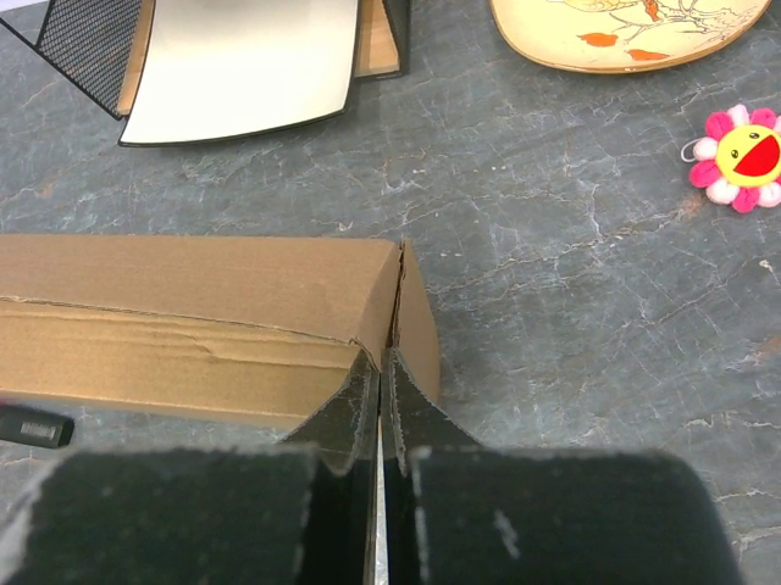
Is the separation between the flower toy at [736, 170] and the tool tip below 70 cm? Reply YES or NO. YES
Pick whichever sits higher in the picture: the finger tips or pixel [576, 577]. In the picture, the finger tips appear higher than pixel [576, 577].
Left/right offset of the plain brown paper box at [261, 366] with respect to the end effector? Looks like 4.0 cm to the left.
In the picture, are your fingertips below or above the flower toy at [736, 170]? In the picture, the fingertips are below the flower toy at [736, 170].
